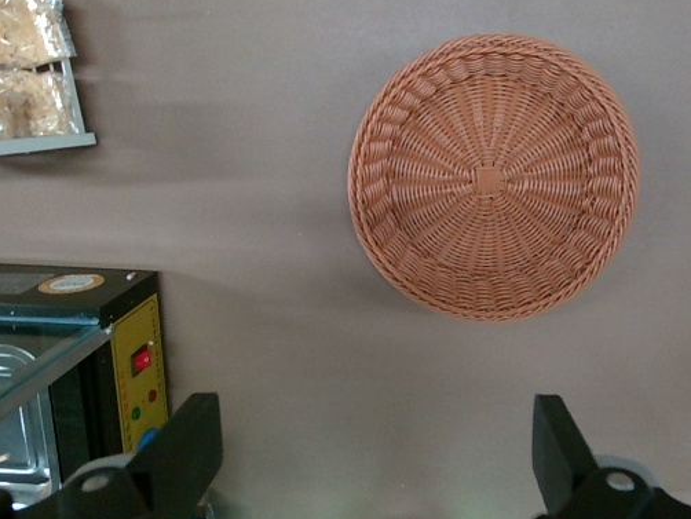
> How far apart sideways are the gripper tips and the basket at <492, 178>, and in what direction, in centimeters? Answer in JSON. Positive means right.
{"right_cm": 9.2}
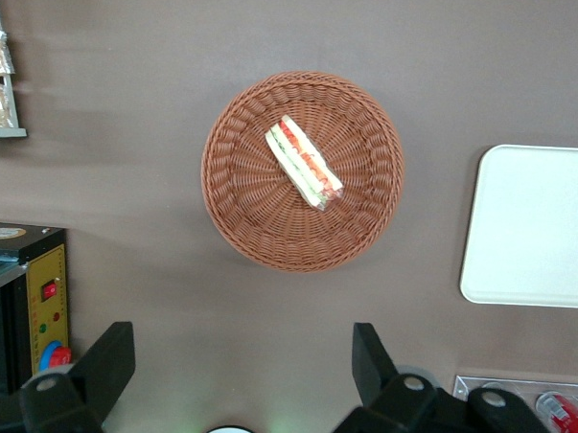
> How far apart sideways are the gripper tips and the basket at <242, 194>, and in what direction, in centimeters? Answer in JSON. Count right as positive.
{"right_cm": -3.4}
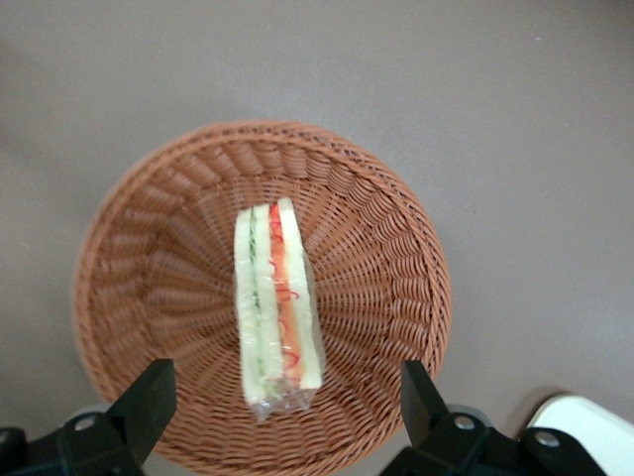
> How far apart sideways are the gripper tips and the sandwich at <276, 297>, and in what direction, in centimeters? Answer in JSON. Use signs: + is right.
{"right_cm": -1.6}
